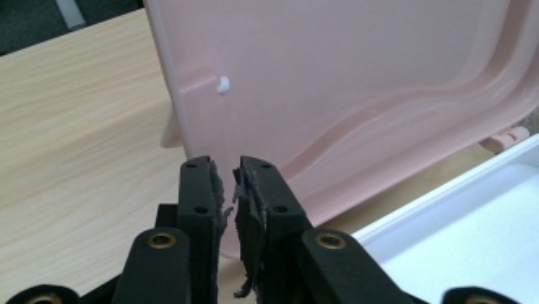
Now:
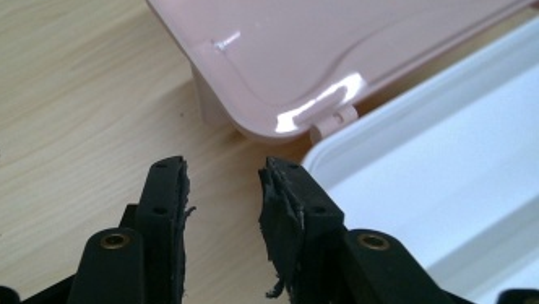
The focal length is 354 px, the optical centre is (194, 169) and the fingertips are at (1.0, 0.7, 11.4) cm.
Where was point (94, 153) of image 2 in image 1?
[74, 247]
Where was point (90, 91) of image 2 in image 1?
[78, 185]
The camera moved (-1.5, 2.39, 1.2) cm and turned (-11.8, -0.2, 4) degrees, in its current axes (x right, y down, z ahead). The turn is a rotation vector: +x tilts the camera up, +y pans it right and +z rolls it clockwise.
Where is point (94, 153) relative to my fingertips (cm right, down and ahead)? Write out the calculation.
Match in image 1: (74, 247)
Lens distortion: small
With the camera's turn undone = (74, 247) rotated by (11.8, 0.2, -4) degrees = (82, 181)
Shift in y = 181 − 153 = 28 px
Pixels from centre = 181 − 169 = 12 px
Depth = (focal length × move down − pixels from centre × move ahead) / shift = (354 × 2.39 − 12 × 1.2) / 28 = (846.06 − 14.4) / 28 = 831.66 / 28 = 29.7 cm
Right of the camera = (x − centre x) × depth / focal length = (94 − 194) × 29.7 / 354 = -8.4 cm
Down from the camera = (y − centre y) × depth / focal length = (153 − 169) × 29.7 / 354 = -1.3 cm
Offset = (right, down, depth) − fingertips = (-8.4, -1.3, 29.7) − (1.0, 0.7, 11.4) = (-9.4, -2.0, 18.3) cm
If I closed now, would that point be between the fingertips? no
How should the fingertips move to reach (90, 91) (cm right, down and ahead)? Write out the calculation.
Match in image 1: (78, 185)
Lens distortion: small
With the camera's turn undone = (78, 185) rotated by (11.8, 0.2, -4) degrees = (77, 120)
Shift in y = 120 − 91 = 29 px
Pixels from centre = 120 − 169 = -49 px
Depth = (focal length × move down − pixels from centre × move ahead) / shift = (354 × 2.39 − (-49) × 1.2) / 29 = (846.06 − (-58.8)) / 29 = 904.86 / 29 = 31.2 cm
Right of the camera = (x − centre x) × depth / focal length = (90 − 194) × 31.2 / 354 = -9.2 cm
Down from the camera = (y − centre y) × depth / focal length = (91 − 169) × 31.2 / 354 = -6.9 cm
Offset = (right, down, depth) − fingertips = (-9.2, -6.9, 31.2) − (1.0, 0.7, 11.4) = (-10.2, -7.6, 19.8) cm
If I closed now, would that point be between the fingertips? no
